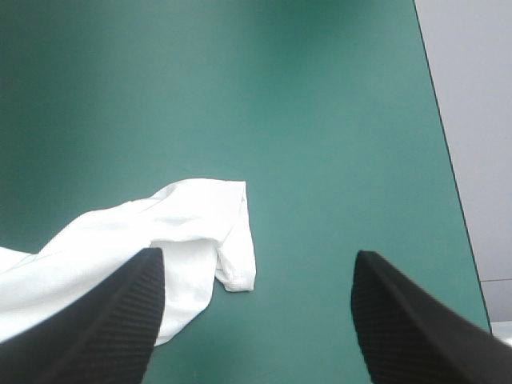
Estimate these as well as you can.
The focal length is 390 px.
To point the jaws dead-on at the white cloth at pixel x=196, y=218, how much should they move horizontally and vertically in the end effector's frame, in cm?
Left: 5.5 cm and down: 9.0 cm

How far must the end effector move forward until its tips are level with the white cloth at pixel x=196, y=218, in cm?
21.5 cm

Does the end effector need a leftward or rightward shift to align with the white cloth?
Left

